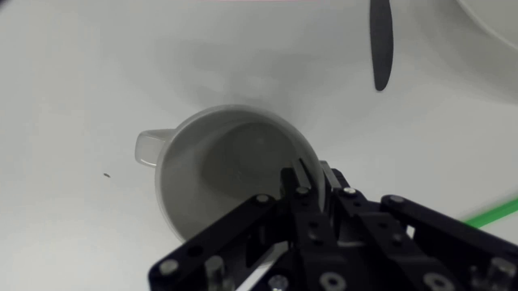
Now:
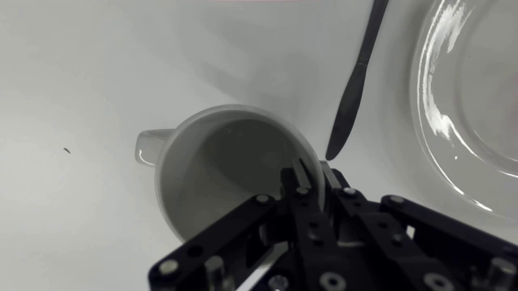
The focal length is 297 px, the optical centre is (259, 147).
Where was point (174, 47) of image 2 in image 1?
[189, 36]
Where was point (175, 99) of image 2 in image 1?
[204, 87]
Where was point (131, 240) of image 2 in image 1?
hidden
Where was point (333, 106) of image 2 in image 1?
[365, 34]
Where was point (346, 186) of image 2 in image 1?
on the gripper
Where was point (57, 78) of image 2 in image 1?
[88, 108]
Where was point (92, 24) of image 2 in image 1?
[109, 44]
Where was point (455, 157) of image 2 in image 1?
out of view
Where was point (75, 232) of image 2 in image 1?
[139, 269]
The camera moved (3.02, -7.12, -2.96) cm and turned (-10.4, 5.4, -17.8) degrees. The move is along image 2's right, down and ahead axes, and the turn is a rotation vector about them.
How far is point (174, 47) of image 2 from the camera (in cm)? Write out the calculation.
In image 1: (189, 36)
Lens distortion: small
Corrected for the turn = (189, 36) rotated by (10.4, -5.4, 17.8) degrees = (202, -57)
Disparity in y = -57 - 47 = -104 px
Pixels from centre = -57 - 147 = -204 px
Depth = (focal length * move down - pixels from centre * move ahead) / disparity = (297 * (-7.12) - (-204) * (-2.96)) / (-104) = (-2114.64 - 603.84) / (-104) = -2718.48 / (-104) = 26.1 cm
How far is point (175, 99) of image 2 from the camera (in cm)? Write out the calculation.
In image 1: (204, 87)
Lens distortion: small
Corrected for the turn = (204, 87) rotated by (10.4, -5.4, 17.8) degrees = (202, 7)
Disparity in y = 7 - 99 = -92 px
Pixels from centre = 7 - 147 = -140 px
Depth = (focal length * move down - pixels from centre * move ahead) / disparity = (297 * (-7.12) - (-140) * (-2.96)) / (-92) = (-2114.64 - 414.4) / (-92) = -2529.04 / (-92) = 27.5 cm
